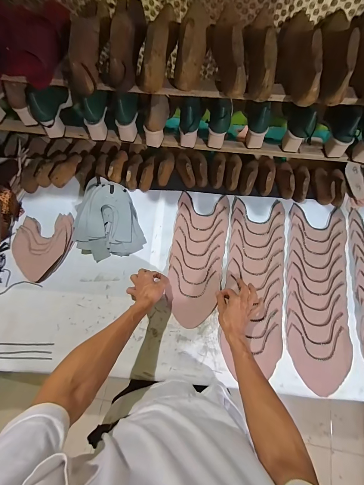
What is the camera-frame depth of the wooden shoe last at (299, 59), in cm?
51.1
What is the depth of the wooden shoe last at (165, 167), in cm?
79.6
